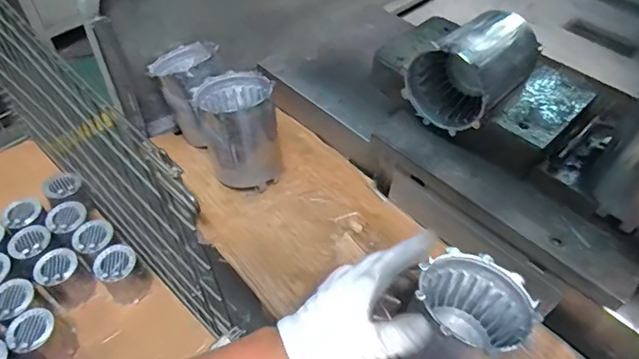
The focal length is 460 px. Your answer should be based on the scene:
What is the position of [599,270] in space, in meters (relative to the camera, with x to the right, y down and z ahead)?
(0.245, 0.079, 0.415)

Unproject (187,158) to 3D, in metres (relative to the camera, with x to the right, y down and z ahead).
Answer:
(-0.173, -0.028, 0.601)

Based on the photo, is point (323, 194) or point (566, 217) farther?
point (323, 194)

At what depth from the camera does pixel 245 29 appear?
77.0 centimetres

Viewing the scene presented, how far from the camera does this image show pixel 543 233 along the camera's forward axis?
1.462 ft

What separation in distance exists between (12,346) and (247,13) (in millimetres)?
745

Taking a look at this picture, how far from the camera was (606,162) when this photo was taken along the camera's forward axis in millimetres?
431

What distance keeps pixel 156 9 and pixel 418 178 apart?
39.6 centimetres

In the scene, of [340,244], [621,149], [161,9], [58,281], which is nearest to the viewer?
[621,149]

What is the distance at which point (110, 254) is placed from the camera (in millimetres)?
984

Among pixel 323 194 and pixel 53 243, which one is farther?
pixel 53 243

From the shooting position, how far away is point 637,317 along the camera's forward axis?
448mm

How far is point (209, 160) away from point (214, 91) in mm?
92

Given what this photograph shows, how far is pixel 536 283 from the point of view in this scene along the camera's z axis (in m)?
0.46

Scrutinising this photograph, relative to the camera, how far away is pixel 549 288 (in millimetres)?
451

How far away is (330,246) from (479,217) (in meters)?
0.17

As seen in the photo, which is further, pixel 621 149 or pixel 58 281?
pixel 58 281

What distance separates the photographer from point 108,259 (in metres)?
0.98

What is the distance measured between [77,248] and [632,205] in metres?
0.99

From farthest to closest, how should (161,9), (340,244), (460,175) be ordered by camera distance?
(161,9), (340,244), (460,175)

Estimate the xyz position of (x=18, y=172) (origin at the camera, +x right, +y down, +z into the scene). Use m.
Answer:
(-0.903, -0.022, 1.365)

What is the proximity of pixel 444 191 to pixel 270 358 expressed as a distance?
0.25 metres

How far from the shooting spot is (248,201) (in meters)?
0.58
